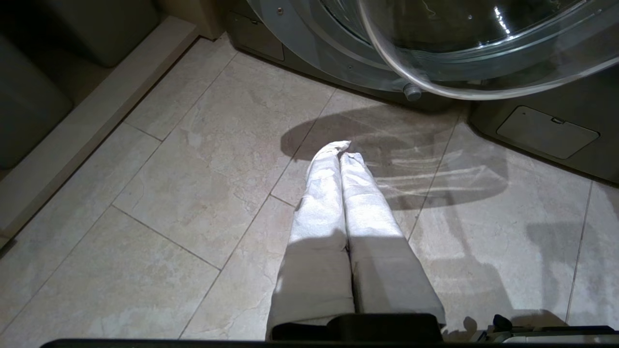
The spot at (433, 101) — depth? Reply in plain English. 793 mm, roughly.
Which is nearer in depth, the spot at (291, 177) or the spot at (104, 66)? Reply in plain English. The closer one is the spot at (291, 177).
The spot at (90, 100) and the spot at (458, 248): which of them is farther from the lens? Reply in plain English. The farther one is the spot at (90, 100).
depth from camera for the spot at (492, 306)
Reply in plain English. It's 631 mm away.
what's the real distance the spot at (492, 306) to the spot at (458, 248)
Reply in plain English. I'd say 125 mm.
